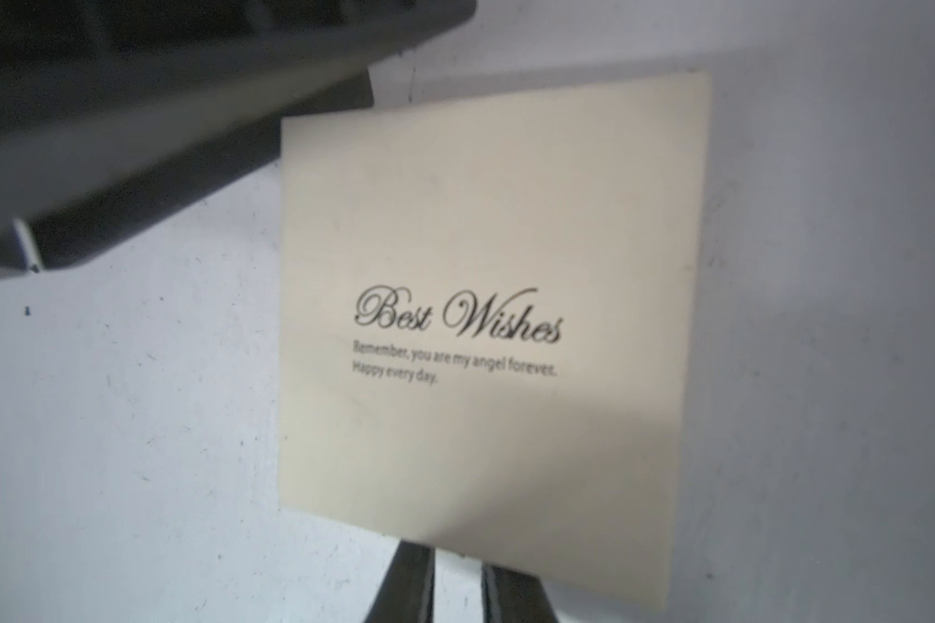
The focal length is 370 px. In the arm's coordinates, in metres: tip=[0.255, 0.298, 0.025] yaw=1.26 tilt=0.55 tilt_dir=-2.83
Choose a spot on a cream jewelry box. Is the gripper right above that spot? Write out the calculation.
Cream jewelry box: at (489, 334)
Where the gripper would land: (450, 488)
Gap right in the image: about 0.015 m
Gap up in the image: about 0.045 m
Image right, in the arm's axes = (cos(yaw), sin(yaw)) = (cos(1.26), sin(1.26)) = (0.306, 0.952)
Image up, in the arm's axes = (-sin(yaw), cos(yaw)) = (-0.952, 0.306)
Move = gap right * image right + gap up * image up = 0.015 * (0.306, 0.952) + 0.045 * (-0.952, 0.306) = (-0.038, 0.028) m
Goal = tip + move = (0.255, 0.298) + (-0.038, 0.028) = (0.217, 0.326) m
Distance to move = sqrt((-0.038)^2 + 0.028^2) = 0.047 m
Lined up (within 0.02 m)? 0.047 >= 0.02, so no
